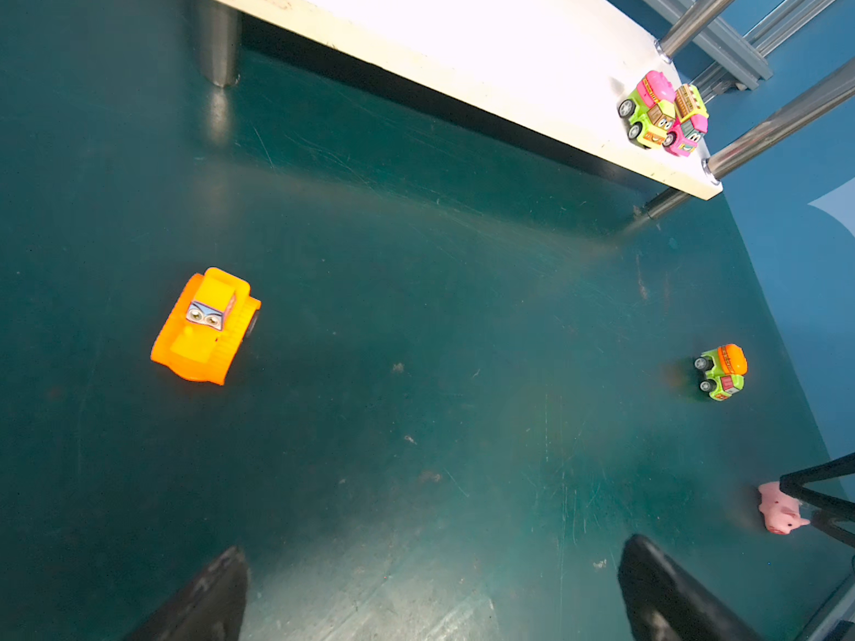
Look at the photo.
- Estimate the position of the orange-lime truck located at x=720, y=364 with respect to the gripper's fingertips: three numbers x, y, z in cm, camera axes x right, y up, z backward.
= (29.3, 3.2, -28.0)
- camera frame (x right, y up, z backward): where is the orange vehicle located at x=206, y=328 relative to the fingertip point, in cm?
= (-9.0, 5.7, -5.5)
- Could you work out the 3D offset from the gripper's fingertips to the pink pig? Three numbers please, in cm, along the camera axes: x right, y up, z backward.
= (34.3, -9.7, -26.8)
